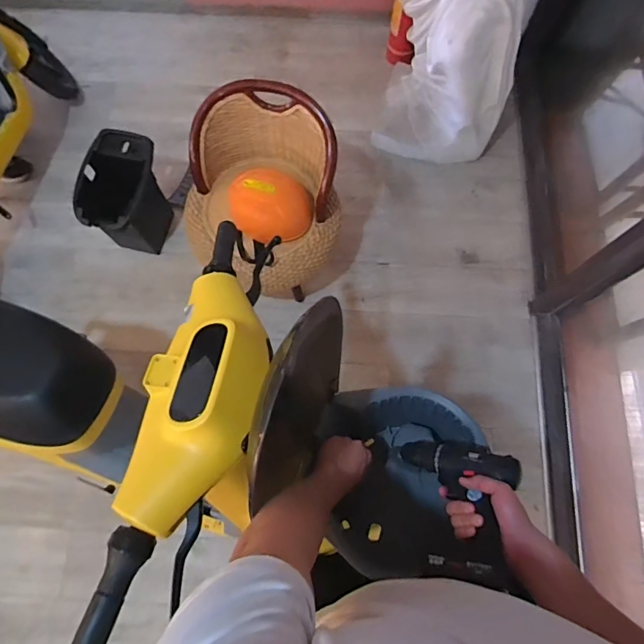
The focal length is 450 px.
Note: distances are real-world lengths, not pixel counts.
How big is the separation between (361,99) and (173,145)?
89.9cm

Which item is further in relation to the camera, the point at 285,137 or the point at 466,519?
the point at 285,137

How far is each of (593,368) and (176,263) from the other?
5.230 ft

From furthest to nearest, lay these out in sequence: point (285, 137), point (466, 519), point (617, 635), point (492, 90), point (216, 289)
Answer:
point (492, 90) > point (285, 137) > point (216, 289) > point (466, 519) > point (617, 635)

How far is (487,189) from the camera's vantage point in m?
1.757

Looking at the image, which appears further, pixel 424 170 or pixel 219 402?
pixel 424 170

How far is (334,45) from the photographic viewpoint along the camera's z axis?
2053 millimetres

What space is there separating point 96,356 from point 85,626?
0.633 metres

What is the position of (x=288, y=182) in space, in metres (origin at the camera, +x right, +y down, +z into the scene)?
(-0.097, -0.408, 1.327)

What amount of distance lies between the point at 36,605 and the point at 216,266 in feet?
4.511

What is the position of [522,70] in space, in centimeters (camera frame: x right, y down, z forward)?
(88.4, -110.7, 199.7)

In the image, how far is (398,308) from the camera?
68.25 inches

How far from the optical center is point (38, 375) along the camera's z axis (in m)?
0.895

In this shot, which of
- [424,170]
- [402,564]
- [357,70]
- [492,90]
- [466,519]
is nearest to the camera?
[466,519]

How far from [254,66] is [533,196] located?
4.482ft

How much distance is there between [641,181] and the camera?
62.12 inches

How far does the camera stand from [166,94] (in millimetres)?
1969

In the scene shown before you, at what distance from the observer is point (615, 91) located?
174.1 cm

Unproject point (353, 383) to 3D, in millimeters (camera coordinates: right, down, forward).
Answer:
(108, 211, 1545)

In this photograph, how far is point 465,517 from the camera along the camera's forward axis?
609 mm

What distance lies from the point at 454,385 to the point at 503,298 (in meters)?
0.381

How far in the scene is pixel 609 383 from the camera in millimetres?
1653
